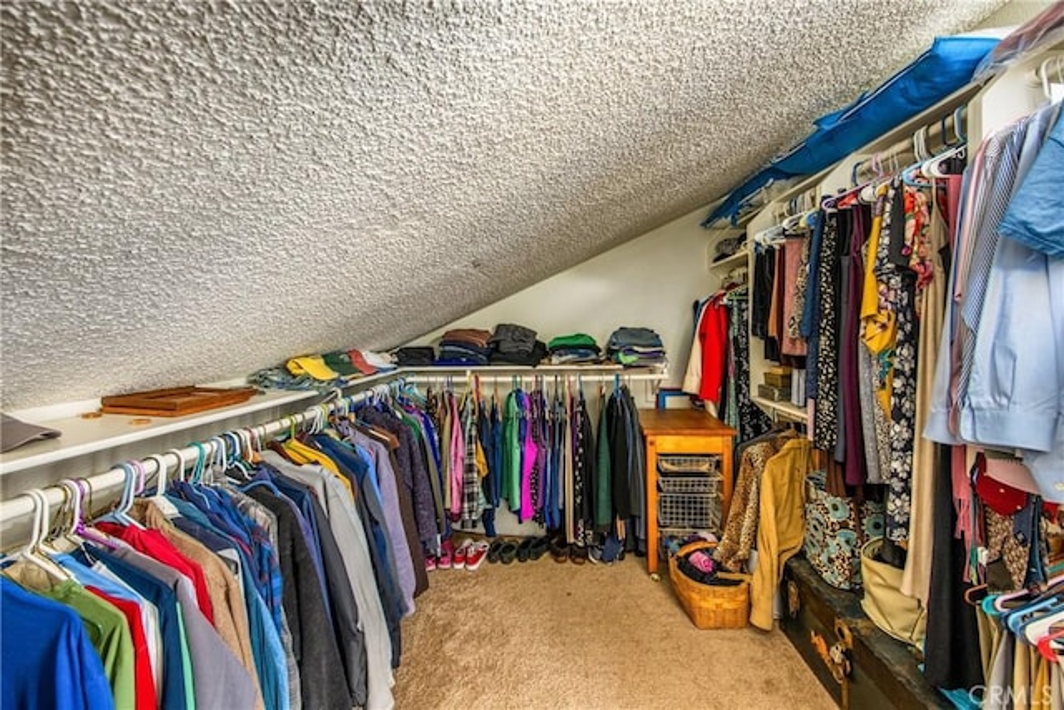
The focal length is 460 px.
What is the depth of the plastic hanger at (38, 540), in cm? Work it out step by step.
Edges: (32, 490), (55, 581)
Actual span ≈ 14.6 cm
Apparent span = √((55 - 32)² + (581 - 490)²) = 94 px
Depth = focal length · actual span / apparent span = 460 · 14.6 / 94 = 71.4 cm
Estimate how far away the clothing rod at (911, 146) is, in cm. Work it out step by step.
Edges: (852, 185), (966, 122)
Actual span ≈ 35.9 cm
Apparent span = √((966 - 852)² + (185 - 122)²) = 130 px
Depth = focal length · actual span / apparent span = 460 · 35.9 / 130 = 127.0 cm
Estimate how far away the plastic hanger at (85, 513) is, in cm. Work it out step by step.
Edges: (78, 477), (78, 537)
Actual span ≈ 10.4 cm
Apparent span = 537 - 477 = 60 px
Depth = focal length · actual span / apparent span = 460 · 10.4 / 60 = 79.7 cm
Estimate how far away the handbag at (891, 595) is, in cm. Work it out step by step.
Edges: (861, 548), (920, 650)
Actual span ≈ 34.7 cm
Apparent span = √((920 - 861)² + (650 - 548)²) = 118 px
Depth = focal length · actual span / apparent span = 460 · 34.7 / 118 = 135.3 cm
